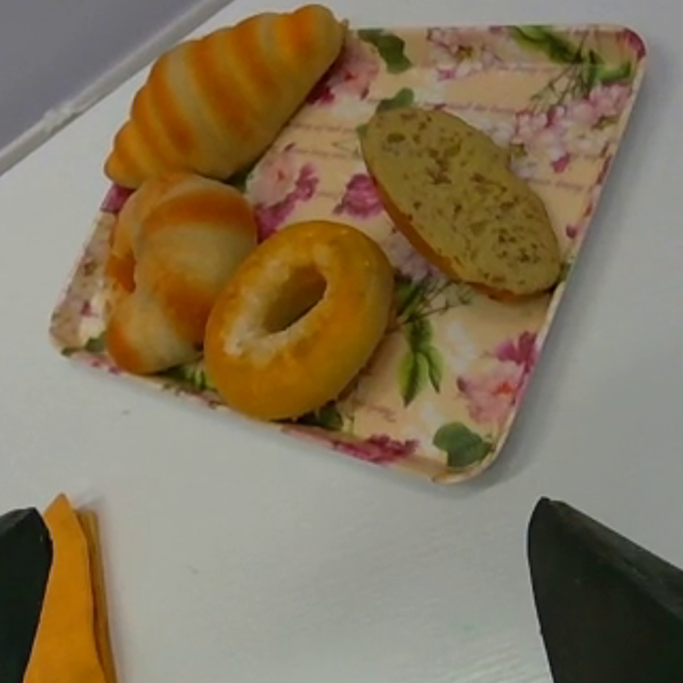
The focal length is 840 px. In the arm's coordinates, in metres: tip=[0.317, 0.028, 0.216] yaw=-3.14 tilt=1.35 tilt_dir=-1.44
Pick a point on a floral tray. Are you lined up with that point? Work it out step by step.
Floral tray: at (431, 408)
Going straight down, the gripper lands at: (586, 663)
Offset right in the picture ≈ -0.048 m
Offset up in the picture ≈ 0.109 m
Picture right, in the arm's axes = (cos(yaw), sin(yaw)) = (cos(-3.14), sin(-3.14)) = (-1.000, -0.002)
Picture up, in the arm's axes = (-sin(yaw), cos(yaw)) = (0.002, -1.000)
Move = offset right × picture right + offset up × picture up = -0.048 × (-1.000, -0.002) + 0.109 × (0.002, -1.000) = (0.048, -0.109) m
New position = tip + move = (0.317, 0.028) + (0.048, -0.109) = (0.365, -0.081) m
Length of the move = √(0.048² + (-0.109)²) = 0.119 m
Lined up (within 0.02 m)? 0.119 ≥ 0.02, so no
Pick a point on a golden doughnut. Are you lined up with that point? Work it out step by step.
Golden doughnut: at (300, 319)
Going straight down, the gripper lands at: (586, 663)
Offset right in the picture ≈ -0.090 m
Offset up in the picture ≈ 0.147 m
Picture right, in the arm's axes = (cos(yaw), sin(yaw)) = (cos(-3.14), sin(-3.14)) = (-1.000, -0.002)
Picture up, in the arm's axes = (-sin(yaw), cos(yaw)) = (0.002, -1.000)
Move = offset right × picture right + offset up × picture up = -0.090 × (-1.000, -0.002) + 0.147 × (0.002, -1.000) = (0.090, -0.147) m
New position = tip + move = (0.317, 0.028) + (0.090, -0.147) = (0.407, -0.119) m
Length of the move = √(0.090² + (-0.147)²) = 0.172 m
Lined up (within 0.02 m)? 0.172 ≥ 0.02, so no
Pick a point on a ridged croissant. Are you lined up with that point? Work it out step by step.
Ridged croissant: at (181, 238)
Going straight down, the gripper lands at: (586, 663)
Offset right in the picture ≈ -0.148 m
Offset up in the picture ≈ 0.203 m
Picture right, in the arm's axes = (cos(yaw), sin(yaw)) = (cos(-3.14), sin(-3.14)) = (-1.000, -0.002)
Picture up, in the arm's axes = (-sin(yaw), cos(yaw)) = (0.002, -1.000)
Move = offset right × picture right + offset up × picture up = -0.148 × (-1.000, -0.002) + 0.203 × (0.002, -1.000) = (0.148, -0.203) m
New position = tip + move = (0.317, 0.028) + (0.148, -0.203) = (0.465, -0.175) m
Length of the move = √(0.148² + (-0.203)²) = 0.251 m
Lined up (within 0.02 m)? 0.251 ≥ 0.02, so no
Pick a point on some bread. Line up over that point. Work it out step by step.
Bread: at (219, 96)
Going straight down, the gripper lands at: (586, 663)
Offset right in the picture ≈ -0.129 m
Offset up in the picture ≈ 0.286 m
Picture right, in the arm's axes = (cos(yaw), sin(yaw)) = (cos(-3.14), sin(-3.14)) = (-1.000, -0.002)
Picture up, in the arm's axes = (-sin(yaw), cos(yaw)) = (0.002, -1.000)
Move = offset right × picture right + offset up × picture up = -0.129 × (-1.000, -0.002) + 0.286 × (0.002, -1.000) = (0.130, -0.286) m
New position = tip + move = (0.317, 0.028) + (0.130, -0.286) = (0.447, -0.258) m
Length of the move = √(0.130² + (-0.286)²) = 0.314 m
Lined up already (within 0.02 m)? 0.314 ≥ 0.02, so no
